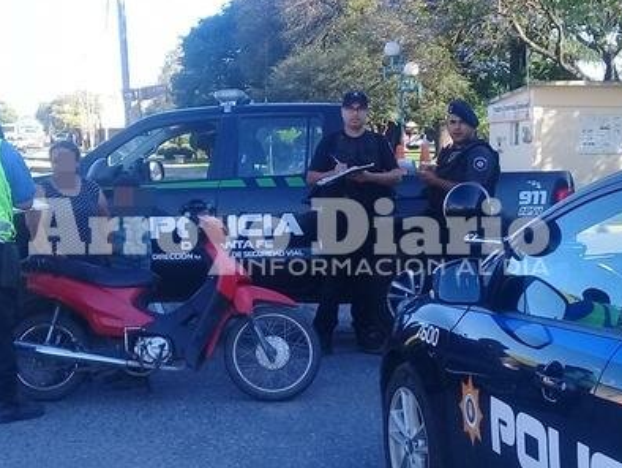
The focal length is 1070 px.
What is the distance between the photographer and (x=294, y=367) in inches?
271

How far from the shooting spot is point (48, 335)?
268 inches

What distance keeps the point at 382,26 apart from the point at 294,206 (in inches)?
985

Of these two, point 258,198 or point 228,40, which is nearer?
point 258,198

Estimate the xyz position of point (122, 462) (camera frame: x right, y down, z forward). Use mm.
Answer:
(-1006, 1216, 5660)

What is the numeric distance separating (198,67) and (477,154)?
46.7m

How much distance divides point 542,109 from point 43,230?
15886 mm

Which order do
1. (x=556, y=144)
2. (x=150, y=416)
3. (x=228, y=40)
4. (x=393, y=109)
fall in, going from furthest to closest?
(x=228, y=40), (x=393, y=109), (x=556, y=144), (x=150, y=416)

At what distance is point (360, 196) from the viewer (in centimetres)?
782

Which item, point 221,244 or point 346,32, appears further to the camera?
point 346,32

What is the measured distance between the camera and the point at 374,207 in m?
7.92

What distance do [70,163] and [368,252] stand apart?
228 centimetres

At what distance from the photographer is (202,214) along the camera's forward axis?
306 inches

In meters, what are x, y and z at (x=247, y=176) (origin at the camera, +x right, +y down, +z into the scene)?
(-0.49, -0.44, 8.09)

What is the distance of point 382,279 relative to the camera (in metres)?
8.12

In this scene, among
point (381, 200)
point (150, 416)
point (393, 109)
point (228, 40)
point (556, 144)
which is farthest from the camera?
point (228, 40)

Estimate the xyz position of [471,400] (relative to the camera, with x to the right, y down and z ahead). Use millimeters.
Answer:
(597, 621, 3988)

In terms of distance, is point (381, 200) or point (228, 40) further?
point (228, 40)

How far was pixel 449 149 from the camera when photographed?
7.75 metres

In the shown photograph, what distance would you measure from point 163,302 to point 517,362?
4.42 meters

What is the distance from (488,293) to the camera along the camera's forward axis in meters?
4.04

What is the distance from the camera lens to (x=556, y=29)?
24197 millimetres

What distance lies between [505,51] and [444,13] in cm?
360
